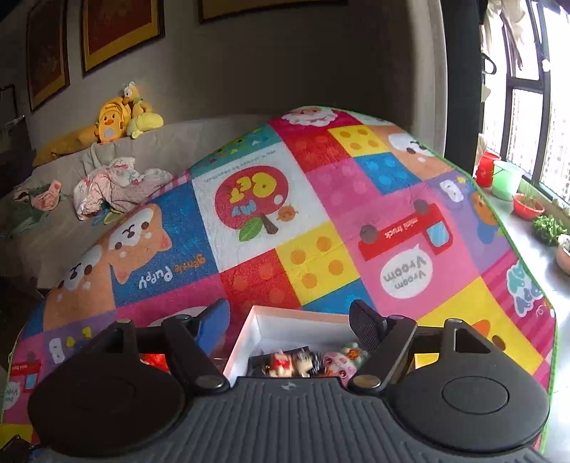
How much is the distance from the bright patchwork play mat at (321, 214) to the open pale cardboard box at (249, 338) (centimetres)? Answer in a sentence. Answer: The segment joining the bright patchwork play mat at (321, 214) and the open pale cardboard box at (249, 338) has a length of 21.8 cm.
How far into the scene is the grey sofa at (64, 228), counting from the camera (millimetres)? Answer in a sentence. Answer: The grey sofa at (64, 228) is at a depth of 924 mm.
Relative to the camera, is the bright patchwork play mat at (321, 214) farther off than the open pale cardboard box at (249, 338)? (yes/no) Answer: yes
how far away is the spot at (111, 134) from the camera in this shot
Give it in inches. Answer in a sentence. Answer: From where the picture was taken, the spot at (111, 134) is about 45.2 in away.
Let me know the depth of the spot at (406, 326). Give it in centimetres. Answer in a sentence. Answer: The spot at (406, 326) appears at a camera distance of 8.7 cm.
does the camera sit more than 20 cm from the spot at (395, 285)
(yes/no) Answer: yes
